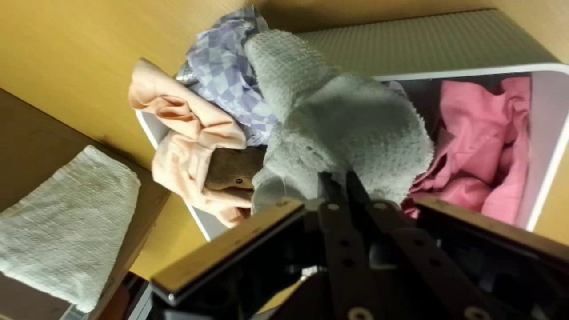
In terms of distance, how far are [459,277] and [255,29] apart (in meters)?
0.255

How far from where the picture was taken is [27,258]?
472 millimetres

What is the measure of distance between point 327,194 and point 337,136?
0.038 metres

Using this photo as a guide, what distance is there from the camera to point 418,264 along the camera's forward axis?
0.087 metres

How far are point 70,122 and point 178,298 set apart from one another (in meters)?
0.692

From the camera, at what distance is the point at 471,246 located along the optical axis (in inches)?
4.20

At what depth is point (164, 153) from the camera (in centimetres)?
35.5

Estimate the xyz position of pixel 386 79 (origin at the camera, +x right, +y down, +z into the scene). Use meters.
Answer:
(0.081, -0.063, 0.255)

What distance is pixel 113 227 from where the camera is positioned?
0.545m

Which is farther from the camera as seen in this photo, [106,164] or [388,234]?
[106,164]

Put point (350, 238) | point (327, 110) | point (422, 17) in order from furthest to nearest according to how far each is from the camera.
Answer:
1. point (422, 17)
2. point (327, 110)
3. point (350, 238)

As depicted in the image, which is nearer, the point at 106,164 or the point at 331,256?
the point at 331,256

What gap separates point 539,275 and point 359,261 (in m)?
0.052

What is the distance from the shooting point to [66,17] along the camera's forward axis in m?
0.487

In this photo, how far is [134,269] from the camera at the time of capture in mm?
989

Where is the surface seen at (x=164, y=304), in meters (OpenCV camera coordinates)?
(-0.029, 0.035, 0.078)

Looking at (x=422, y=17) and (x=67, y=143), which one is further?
(x=67, y=143)

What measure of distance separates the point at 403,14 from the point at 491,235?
0.330 m

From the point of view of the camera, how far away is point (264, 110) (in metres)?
0.281

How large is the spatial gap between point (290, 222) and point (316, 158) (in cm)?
6.2

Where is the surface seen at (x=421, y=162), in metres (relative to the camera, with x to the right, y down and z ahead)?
(0.073, 0.001, 0.173)

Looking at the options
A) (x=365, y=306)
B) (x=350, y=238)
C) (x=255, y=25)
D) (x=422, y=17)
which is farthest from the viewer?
(x=422, y=17)

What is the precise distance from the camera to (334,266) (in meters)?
0.085
